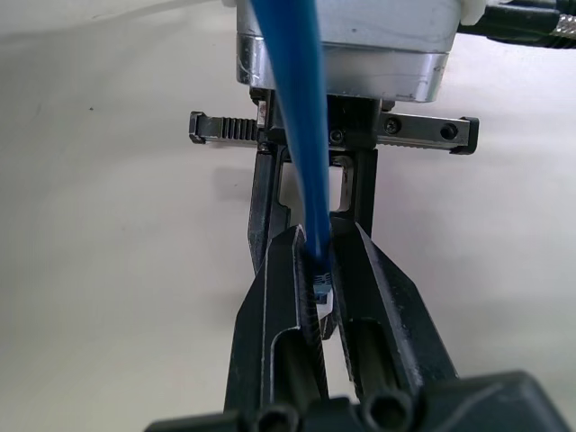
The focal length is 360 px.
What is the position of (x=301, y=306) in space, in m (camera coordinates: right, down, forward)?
(0.004, 0.017, 0.068)

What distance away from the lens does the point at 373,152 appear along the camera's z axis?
123 millimetres

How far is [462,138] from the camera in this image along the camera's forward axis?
0.13 metres

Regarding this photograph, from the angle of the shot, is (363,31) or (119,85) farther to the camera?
(119,85)

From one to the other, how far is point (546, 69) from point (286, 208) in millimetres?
172

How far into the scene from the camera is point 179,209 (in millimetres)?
171

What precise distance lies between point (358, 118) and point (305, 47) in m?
0.06

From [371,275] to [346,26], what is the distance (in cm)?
5.2

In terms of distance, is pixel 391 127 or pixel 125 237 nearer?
pixel 391 127

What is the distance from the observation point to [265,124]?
0.401ft

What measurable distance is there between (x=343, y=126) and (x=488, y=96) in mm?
111

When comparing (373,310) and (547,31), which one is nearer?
(373,310)

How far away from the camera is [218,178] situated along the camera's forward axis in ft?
0.58

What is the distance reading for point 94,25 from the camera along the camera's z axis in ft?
0.66

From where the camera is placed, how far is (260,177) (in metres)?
0.13

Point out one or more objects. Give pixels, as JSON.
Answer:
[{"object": "blue cable", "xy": [292, 116]}]

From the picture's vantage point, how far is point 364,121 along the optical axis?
11.6 cm

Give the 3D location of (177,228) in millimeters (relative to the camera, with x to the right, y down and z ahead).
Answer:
(-50, 6, 168)
